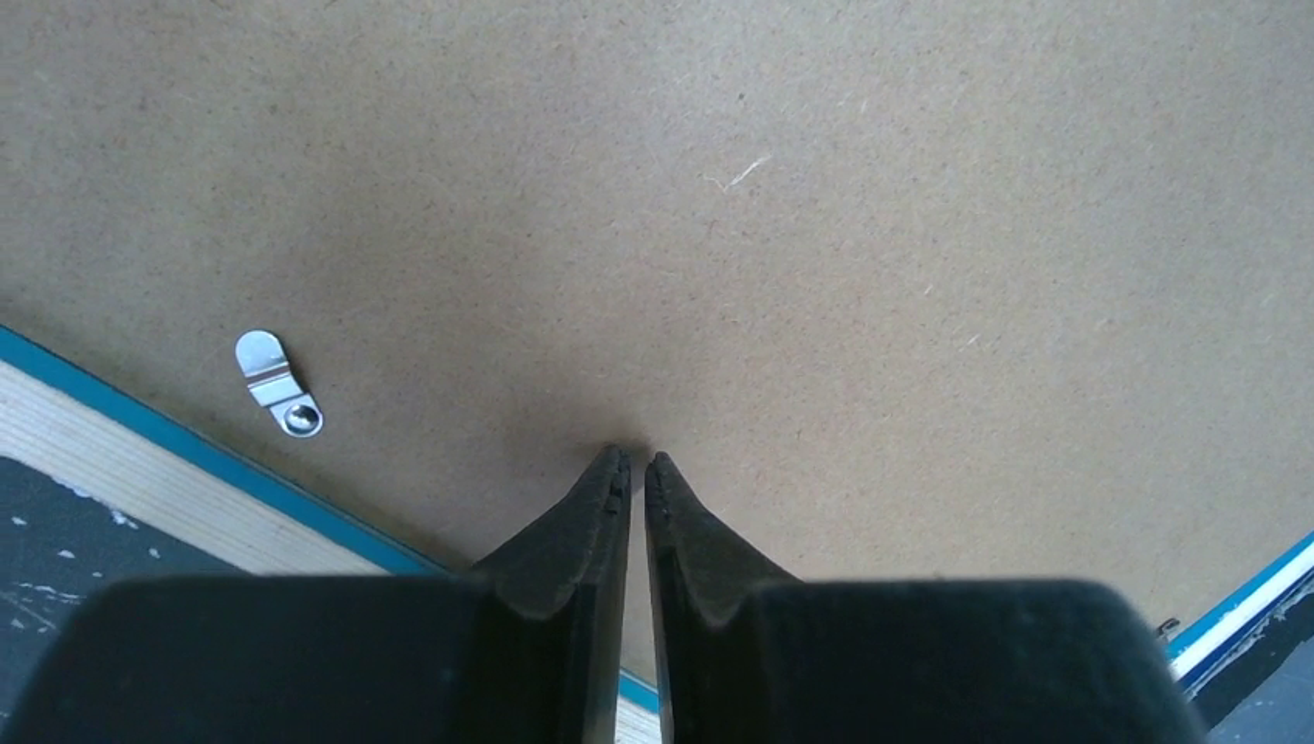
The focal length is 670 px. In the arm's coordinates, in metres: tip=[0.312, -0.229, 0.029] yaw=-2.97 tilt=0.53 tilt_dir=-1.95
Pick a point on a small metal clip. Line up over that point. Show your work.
Small metal clip: at (262, 360)
Where the gripper would land: (633, 457)
Error right in the image ≈ -0.069 m
Error up in the image ≈ 0.032 m
Image right, in the arm's axes = (cos(yaw), sin(yaw)) = (cos(-2.97), sin(-2.97)) = (-0.985, -0.171)
Image up, in the arm's axes = (-sin(yaw), cos(yaw)) = (0.171, -0.985)
Move = error right × image right + error up × image up = -0.069 × (-0.985, -0.171) + 0.032 × (0.171, -0.985) = (0.073, -0.020) m
New position = tip + move = (0.312, -0.229) + (0.073, -0.020) = (0.385, -0.249) m
Length of the move = √(0.073² + (-0.020)²) = 0.076 m
Lined up already (within 0.02 m)? 0.076 ≥ 0.02, so no
